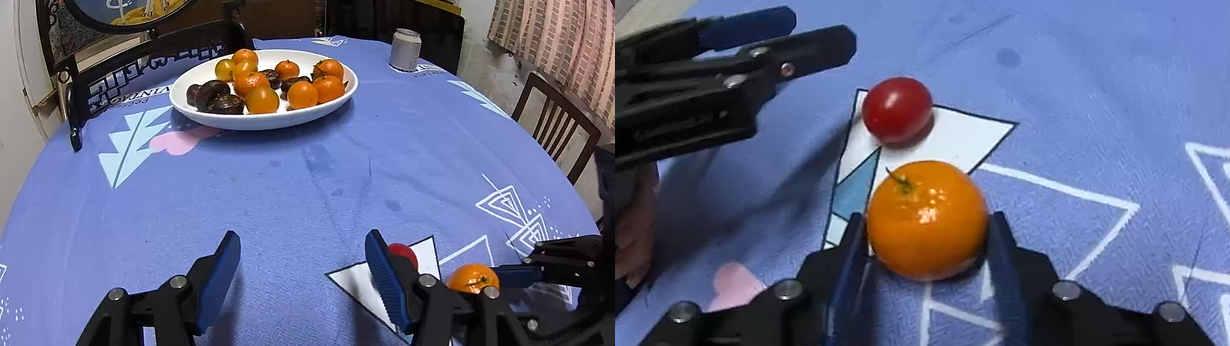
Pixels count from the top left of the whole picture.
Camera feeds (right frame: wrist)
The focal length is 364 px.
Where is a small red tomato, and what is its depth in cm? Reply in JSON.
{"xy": [897, 109], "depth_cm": 15.2}
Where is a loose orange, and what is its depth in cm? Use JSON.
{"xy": [927, 219], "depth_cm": 10.6}
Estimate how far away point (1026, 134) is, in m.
0.15
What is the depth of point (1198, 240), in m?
0.10
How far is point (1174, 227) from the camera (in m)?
0.10
